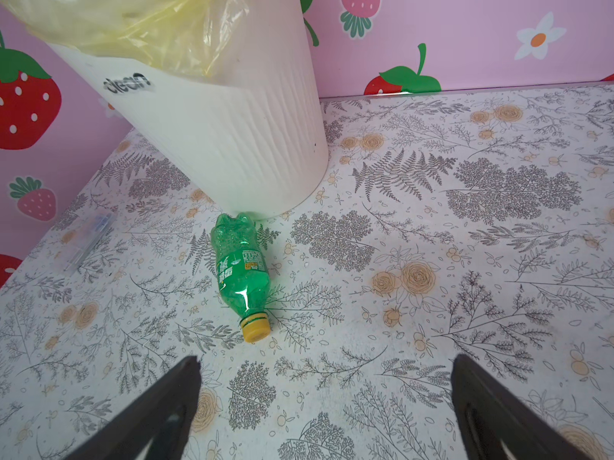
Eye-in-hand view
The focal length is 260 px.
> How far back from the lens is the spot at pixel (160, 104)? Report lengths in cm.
The depth is 24.7 cm.
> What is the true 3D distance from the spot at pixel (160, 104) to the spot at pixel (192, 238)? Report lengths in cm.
Best guess: 24.0 cm.
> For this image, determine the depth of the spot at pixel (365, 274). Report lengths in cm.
Looks like 32.6 cm.
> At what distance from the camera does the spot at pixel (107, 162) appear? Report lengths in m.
It's 0.652 m away.
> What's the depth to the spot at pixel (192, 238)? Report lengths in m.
The camera is 0.447 m from the spot at pixel (192, 238).
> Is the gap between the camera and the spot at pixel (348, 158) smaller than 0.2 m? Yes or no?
No
